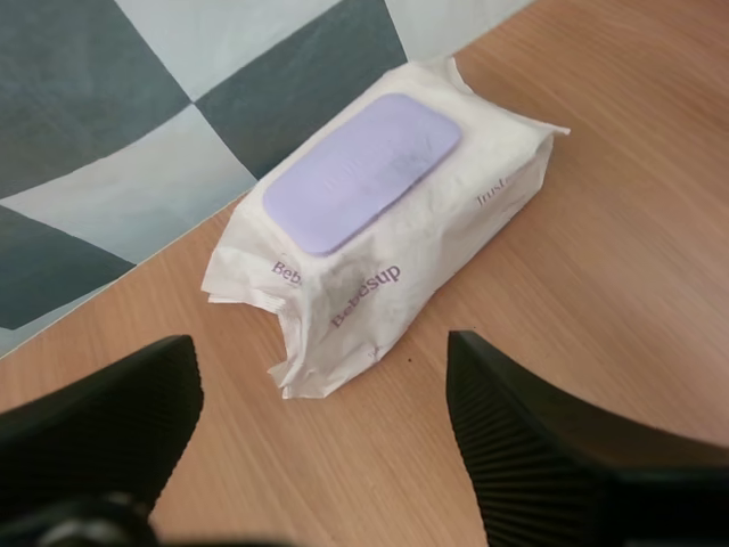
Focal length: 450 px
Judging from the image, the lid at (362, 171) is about 11 centimetres long.
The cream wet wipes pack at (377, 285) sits 24 centimetres from the camera.
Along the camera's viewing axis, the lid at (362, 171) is 24 centimetres out.
